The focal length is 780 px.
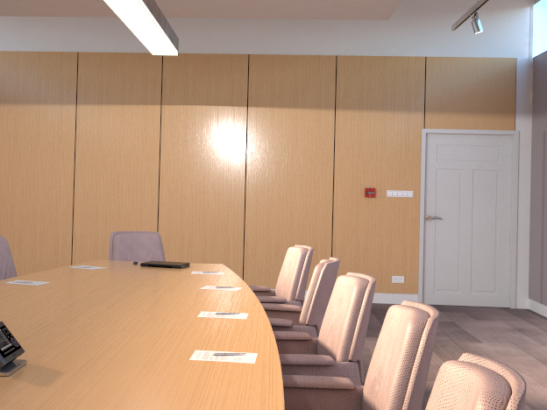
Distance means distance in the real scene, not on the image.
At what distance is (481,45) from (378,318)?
12.0 feet

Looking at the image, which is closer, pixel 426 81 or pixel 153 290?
pixel 153 290

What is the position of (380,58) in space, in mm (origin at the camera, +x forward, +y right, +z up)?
(9641, 1318, 1811)

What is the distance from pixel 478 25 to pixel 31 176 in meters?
5.61

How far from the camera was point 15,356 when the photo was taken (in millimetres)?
2487

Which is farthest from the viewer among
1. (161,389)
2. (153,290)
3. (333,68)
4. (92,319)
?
(333,68)

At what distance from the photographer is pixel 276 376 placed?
2563 millimetres

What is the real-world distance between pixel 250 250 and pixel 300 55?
2.51 metres

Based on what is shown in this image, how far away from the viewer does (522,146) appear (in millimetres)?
9672

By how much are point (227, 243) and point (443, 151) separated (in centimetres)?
289

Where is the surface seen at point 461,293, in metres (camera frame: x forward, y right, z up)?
(9.75, 2.28, -1.08)

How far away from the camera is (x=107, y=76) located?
31.7 feet

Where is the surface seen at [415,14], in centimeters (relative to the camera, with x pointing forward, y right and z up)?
(964, 175, 235)

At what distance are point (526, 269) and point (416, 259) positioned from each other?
1.31 m

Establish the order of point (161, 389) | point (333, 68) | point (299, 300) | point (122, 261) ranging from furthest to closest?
point (333, 68)
point (122, 261)
point (299, 300)
point (161, 389)

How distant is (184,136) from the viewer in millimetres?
9664

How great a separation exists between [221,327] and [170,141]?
6476 mm

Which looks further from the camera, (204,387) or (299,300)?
(299,300)

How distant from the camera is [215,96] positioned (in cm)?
965

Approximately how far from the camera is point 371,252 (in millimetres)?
9691

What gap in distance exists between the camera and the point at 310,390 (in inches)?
122

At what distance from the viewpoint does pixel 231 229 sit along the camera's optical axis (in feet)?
31.8
